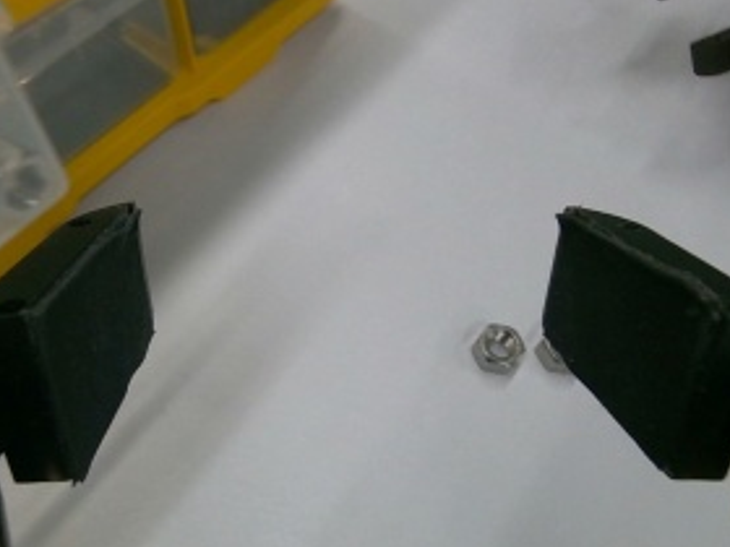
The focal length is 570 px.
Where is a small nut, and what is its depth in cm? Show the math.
Pixel: (496, 350)
Edges: (487, 371), (509, 327)
Span in the image = √((509 - 487)² + (371 - 327)²) = 49 px
Actual span ≈ 2.4 cm
Distance = focal length · actual span / span in the image = 570 · 2.4 / 49 = 27.9 cm
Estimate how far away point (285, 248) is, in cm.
30.5
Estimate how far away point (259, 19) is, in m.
0.354
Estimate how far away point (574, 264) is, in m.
0.098
